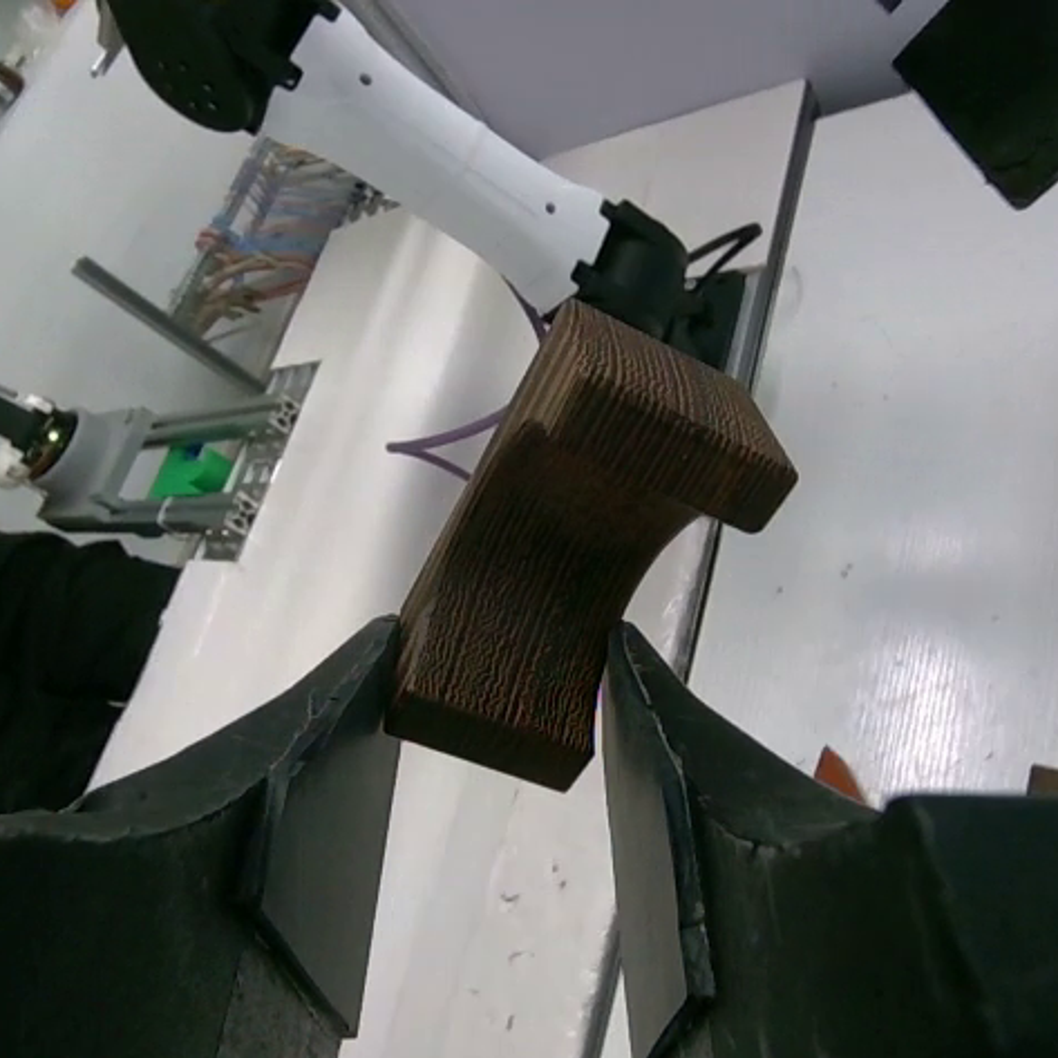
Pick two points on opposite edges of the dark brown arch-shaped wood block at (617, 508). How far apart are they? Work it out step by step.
Real span ≈ 6.6 cm
Edge pixels: (481, 763), (695, 363)
Span in the image = √((695 − 481)² + (763 − 363)²) = 454 px
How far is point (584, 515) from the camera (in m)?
0.124
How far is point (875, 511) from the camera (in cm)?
51.3
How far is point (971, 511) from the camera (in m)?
0.481
